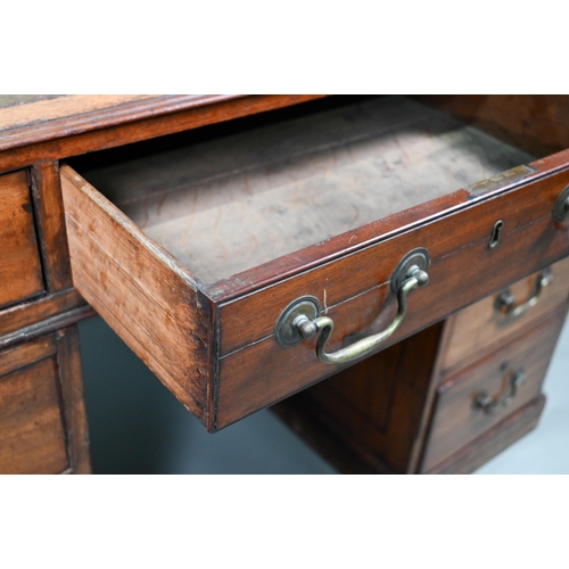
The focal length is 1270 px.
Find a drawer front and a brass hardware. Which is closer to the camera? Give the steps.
Drawer front: pixel (489, 392), depth ≈ 129.0 cm
Brass hardware: pixel (324, 324), depth ≈ 86.0 cm
Compare the depths: 86.0 < 129.0
Closer: brass hardware
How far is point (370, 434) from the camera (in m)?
1.305
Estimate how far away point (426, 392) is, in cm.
120.1
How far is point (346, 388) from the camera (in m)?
1.316
